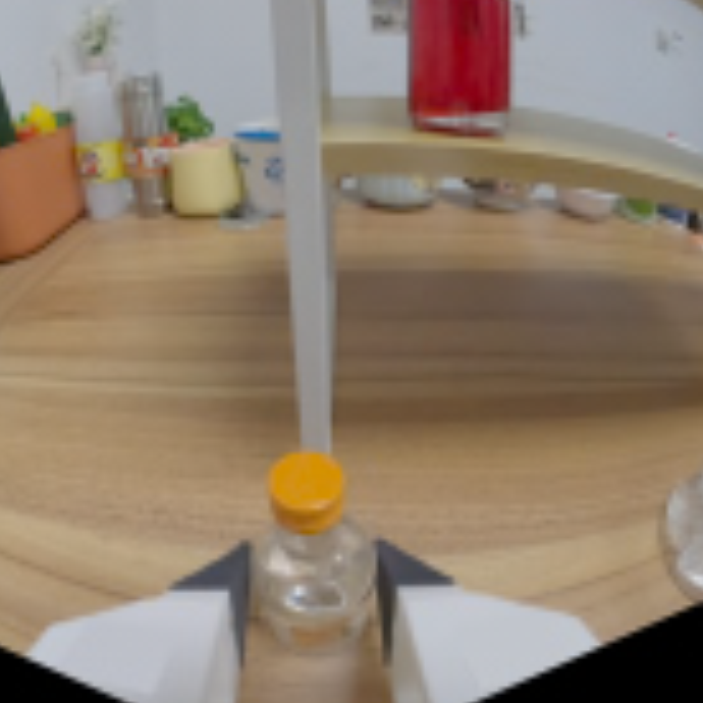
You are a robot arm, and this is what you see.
> How far does the camera sit from the yellow mug @ (206, 175) (cm)?
around 49.7 centimetres
> Estimate how far the orange tub @ (17, 191) lies from the thin white post @ (308, 145) in the physical scene. (Unit: cm)
around 49.8 centimetres
> Depth reading at the thin white post @ (308, 145) (cm)?
around 11.9 centimetres
> Estimate the distance between the camera and the wooden counter @ (114, 399). (Unit: cm)
around 25.8 centimetres
> need distance the wooden counter @ (114, 399) to the yellow mug @ (206, 175)
(Unit: cm)
around 34.7 centimetres
